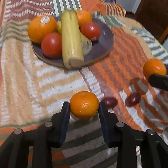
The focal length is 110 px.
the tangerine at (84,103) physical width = 3 centimetres.
